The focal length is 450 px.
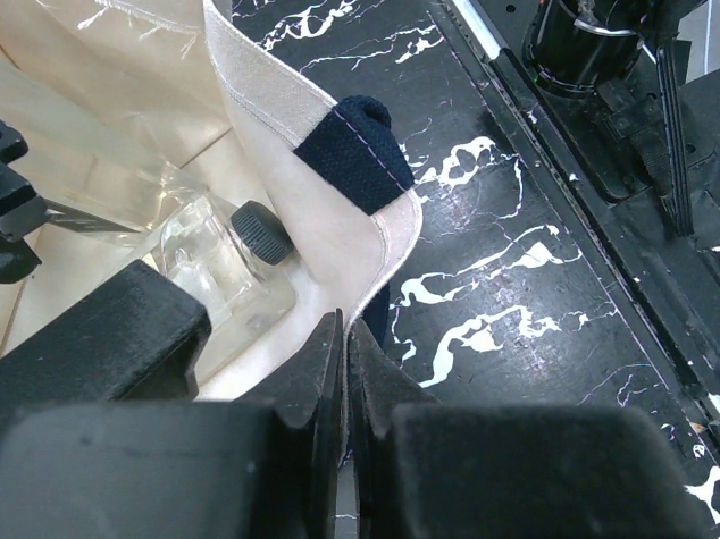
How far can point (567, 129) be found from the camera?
0.287 m

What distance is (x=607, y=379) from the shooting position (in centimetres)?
25.7

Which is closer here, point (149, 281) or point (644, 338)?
point (149, 281)

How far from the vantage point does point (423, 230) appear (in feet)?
0.945

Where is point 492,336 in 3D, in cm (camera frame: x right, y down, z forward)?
(8.0, 4.0, 26.9)

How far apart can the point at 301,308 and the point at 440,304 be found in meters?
0.088

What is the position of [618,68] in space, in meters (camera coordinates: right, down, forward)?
(0.156, -0.122, 0.271)

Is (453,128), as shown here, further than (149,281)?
Yes

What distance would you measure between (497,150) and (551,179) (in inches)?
1.52

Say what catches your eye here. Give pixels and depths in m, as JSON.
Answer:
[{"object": "navy strap", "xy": [359, 145], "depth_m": 0.130}]

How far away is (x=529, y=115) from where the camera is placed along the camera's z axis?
0.294m

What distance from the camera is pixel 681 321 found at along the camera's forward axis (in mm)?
260

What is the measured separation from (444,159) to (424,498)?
0.937 feet

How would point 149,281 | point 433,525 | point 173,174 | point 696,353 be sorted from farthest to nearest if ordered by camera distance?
point 173,174, point 696,353, point 149,281, point 433,525

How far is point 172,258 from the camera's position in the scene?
0.234m

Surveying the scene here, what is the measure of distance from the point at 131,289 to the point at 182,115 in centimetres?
23.9

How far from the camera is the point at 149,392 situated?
86 mm

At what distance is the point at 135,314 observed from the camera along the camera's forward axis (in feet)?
0.273
